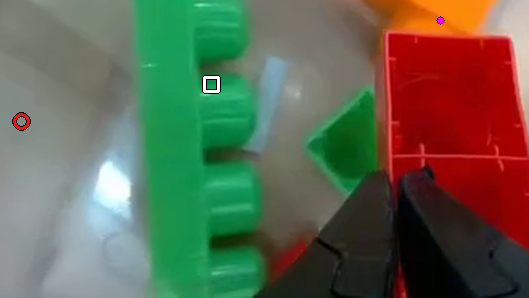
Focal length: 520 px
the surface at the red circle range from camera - 22.0 centimeters
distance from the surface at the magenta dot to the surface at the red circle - 16.5 centimeters
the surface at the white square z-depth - 19.3 centimeters
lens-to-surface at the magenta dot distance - 19.0 centimeters
